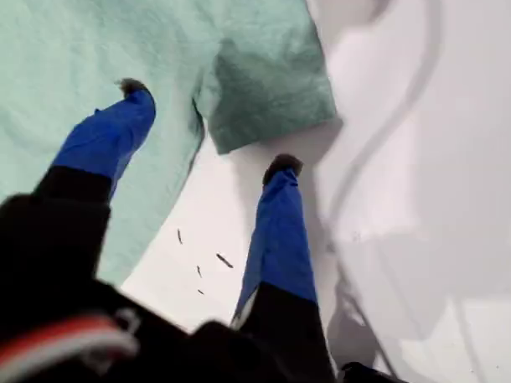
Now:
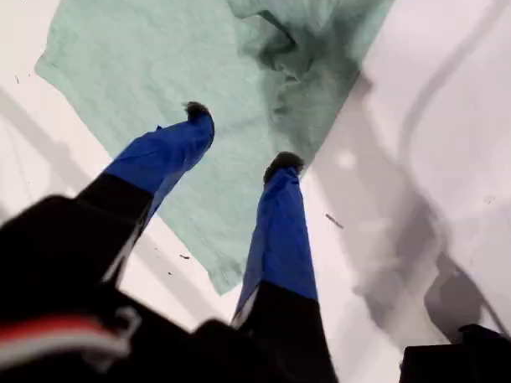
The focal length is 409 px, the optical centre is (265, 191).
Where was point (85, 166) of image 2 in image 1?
out of view
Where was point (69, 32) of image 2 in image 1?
out of view
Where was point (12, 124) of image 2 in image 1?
out of view
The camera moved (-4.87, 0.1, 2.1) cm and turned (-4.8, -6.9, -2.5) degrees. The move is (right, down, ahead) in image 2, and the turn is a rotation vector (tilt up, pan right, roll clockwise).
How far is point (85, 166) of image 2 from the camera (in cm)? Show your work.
Same point in image 1: out of view, so can't triangulate
Depth by eye ≈ 39.5 cm
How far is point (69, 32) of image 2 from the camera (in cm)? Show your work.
Same point in image 1: out of view, so can't triangulate
Depth by eye ≈ 34.5 cm
